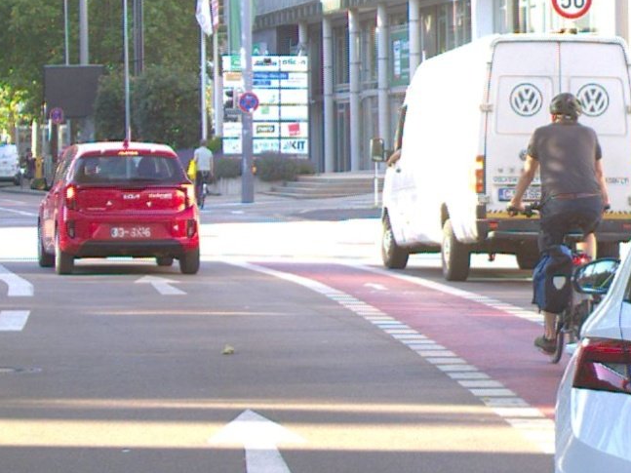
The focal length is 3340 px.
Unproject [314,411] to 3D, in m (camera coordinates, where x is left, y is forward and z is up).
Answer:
(0.01, 18.35, -0.95)

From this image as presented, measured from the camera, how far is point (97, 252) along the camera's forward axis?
37.4 metres

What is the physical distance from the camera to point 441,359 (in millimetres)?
22523

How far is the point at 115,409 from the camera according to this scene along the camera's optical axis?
18324 mm

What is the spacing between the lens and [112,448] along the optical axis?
16.0 m

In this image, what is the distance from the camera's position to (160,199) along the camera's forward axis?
3725 cm

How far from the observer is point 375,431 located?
17039 mm

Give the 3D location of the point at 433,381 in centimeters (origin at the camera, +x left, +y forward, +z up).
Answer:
(-71, 2028, -87)

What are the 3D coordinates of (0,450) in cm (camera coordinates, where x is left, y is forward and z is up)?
(150, 1597, -101)

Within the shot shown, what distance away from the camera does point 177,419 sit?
57.7 ft

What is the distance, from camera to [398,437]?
16.8 m

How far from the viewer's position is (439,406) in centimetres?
1871
